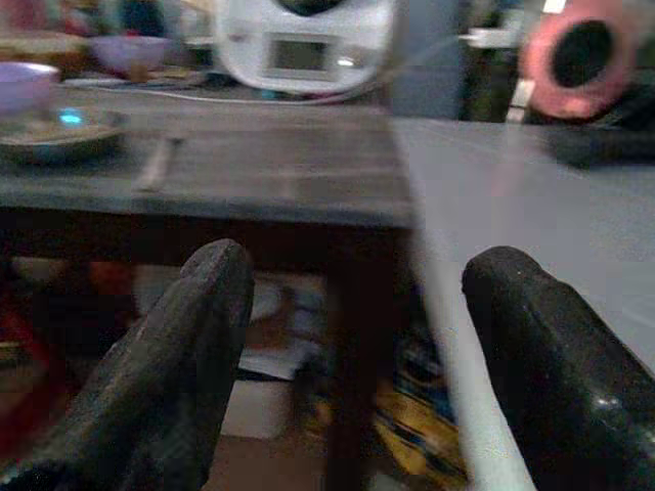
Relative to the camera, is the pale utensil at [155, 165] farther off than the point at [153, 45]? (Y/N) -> N
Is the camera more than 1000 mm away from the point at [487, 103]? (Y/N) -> N
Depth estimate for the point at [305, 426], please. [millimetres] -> 931 mm from the camera.
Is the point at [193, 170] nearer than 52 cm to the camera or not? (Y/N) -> Y
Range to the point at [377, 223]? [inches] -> Its depth is about 13.4 in.
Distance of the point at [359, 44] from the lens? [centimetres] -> 65.6 cm or so.
